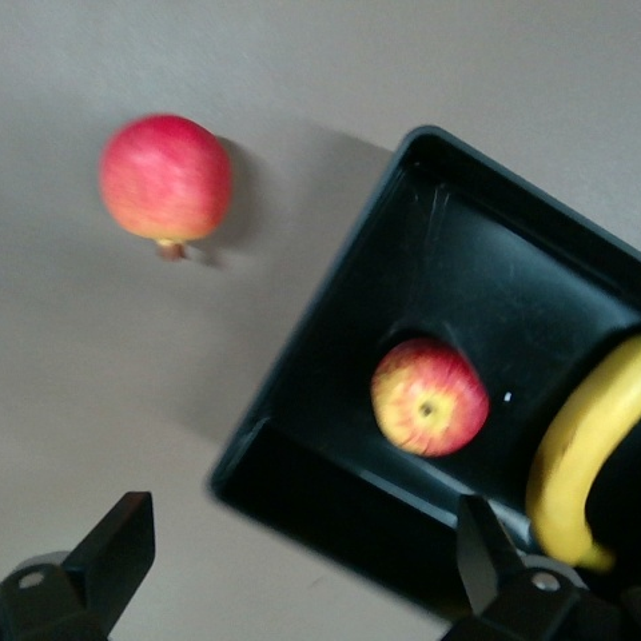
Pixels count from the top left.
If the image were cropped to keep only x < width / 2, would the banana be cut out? yes
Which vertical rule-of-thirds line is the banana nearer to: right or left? right
